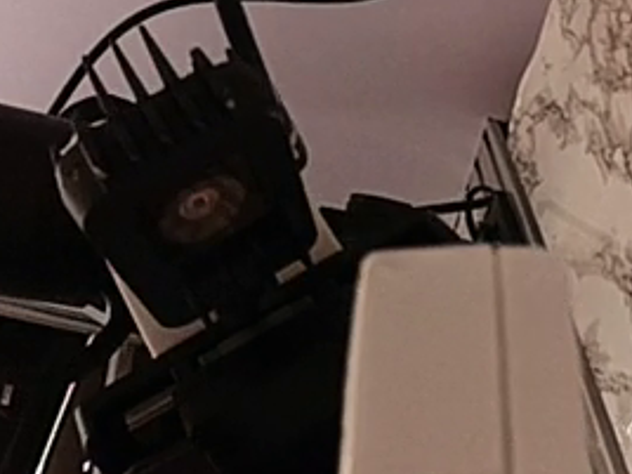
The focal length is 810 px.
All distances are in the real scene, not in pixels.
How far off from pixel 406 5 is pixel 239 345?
1.757 ft

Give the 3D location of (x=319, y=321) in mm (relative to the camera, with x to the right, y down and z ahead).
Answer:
(1, 19, 180)

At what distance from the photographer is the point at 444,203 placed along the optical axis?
0.714 m

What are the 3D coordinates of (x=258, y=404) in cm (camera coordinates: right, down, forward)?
(-1.3, 3.6, 17.2)

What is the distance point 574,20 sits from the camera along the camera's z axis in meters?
0.536

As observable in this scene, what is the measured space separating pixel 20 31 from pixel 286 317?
620 millimetres

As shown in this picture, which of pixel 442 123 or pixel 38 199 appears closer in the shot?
pixel 38 199

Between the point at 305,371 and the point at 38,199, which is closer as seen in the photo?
the point at 305,371

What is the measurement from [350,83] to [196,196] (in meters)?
0.588

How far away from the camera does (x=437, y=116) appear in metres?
0.709

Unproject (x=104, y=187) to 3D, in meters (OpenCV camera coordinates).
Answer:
(-0.031, -0.007, 0.116)

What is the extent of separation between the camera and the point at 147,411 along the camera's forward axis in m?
0.183

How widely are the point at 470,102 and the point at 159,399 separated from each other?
56.5 cm

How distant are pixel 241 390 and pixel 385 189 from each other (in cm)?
59.2

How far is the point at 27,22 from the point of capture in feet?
2.287

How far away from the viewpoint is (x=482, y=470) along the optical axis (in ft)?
0.146

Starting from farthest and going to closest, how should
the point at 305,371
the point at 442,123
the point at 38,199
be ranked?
the point at 442,123 > the point at 38,199 > the point at 305,371

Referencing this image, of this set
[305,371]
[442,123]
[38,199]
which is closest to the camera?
[305,371]

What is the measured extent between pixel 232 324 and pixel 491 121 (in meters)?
0.560

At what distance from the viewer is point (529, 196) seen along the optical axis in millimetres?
571

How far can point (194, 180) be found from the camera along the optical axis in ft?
0.418

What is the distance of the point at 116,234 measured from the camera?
0.417ft
